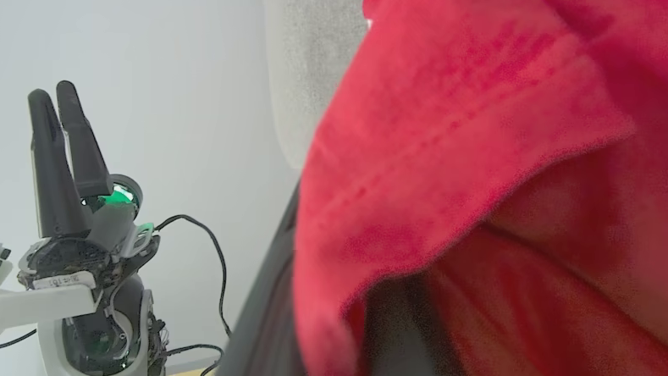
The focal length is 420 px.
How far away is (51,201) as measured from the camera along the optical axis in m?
0.231

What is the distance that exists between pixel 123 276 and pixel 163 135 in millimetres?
448

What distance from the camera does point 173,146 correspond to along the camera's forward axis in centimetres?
67.4

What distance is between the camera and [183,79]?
2.102 ft

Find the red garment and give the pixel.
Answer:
[600,98]

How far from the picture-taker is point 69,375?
29.3 centimetres

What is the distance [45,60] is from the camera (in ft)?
1.935

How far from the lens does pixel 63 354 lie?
0.268 meters

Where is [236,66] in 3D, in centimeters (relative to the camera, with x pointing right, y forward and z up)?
(-15.6, 65.2, 19.6)

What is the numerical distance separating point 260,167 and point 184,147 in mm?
129

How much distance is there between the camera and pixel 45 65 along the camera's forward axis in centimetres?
58.7

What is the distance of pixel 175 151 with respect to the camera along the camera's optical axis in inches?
26.68

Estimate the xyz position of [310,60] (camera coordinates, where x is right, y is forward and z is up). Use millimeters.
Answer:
(-22, 372, 117)
